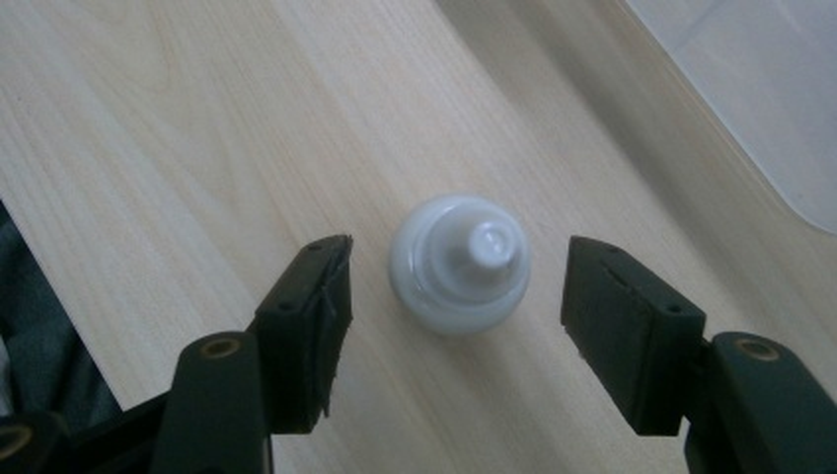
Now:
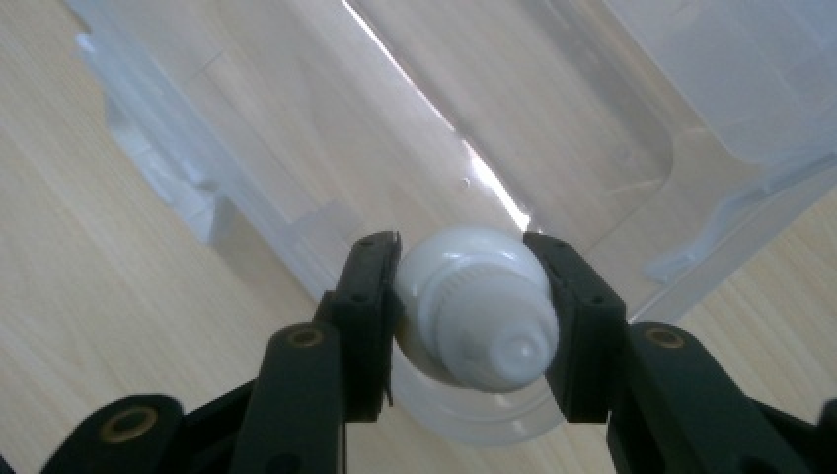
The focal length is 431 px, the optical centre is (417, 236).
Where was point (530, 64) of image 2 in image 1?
out of view
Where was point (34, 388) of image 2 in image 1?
[155, 236]
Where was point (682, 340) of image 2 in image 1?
on the gripper
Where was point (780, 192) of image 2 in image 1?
out of view
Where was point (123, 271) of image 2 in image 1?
[322, 67]
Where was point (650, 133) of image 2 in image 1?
out of view
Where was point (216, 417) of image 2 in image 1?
on the gripper
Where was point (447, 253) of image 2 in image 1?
moved
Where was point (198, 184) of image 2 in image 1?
out of view
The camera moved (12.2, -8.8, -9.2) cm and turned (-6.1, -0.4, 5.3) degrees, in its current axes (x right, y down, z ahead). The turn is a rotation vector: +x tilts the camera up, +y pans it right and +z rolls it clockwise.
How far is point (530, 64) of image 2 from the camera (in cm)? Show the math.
Match in image 1: out of view, so can't triangulate
Estimated depth ≈ 23.5 cm
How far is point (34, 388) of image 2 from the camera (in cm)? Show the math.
Match in image 1: (155, 236)
Lens distortion: small
Corrected for the turn = (155, 236) rotated by (6.1, 0.4, -5.3) degrees = (157, 214)
Disparity in y = 214 − 388 = -174 px
Pixels from centre = 214 − 236 = -22 px
Depth = (focal length × move down − pixels from centre × move ahead) ÷ disparity = (431 × (-8.8) − (-22) × (-9.2)) ÷ (-174) = (-3792.8 − 202.4) ÷ (-174) = -3995.2 ÷ (-174) = 23.0 cm
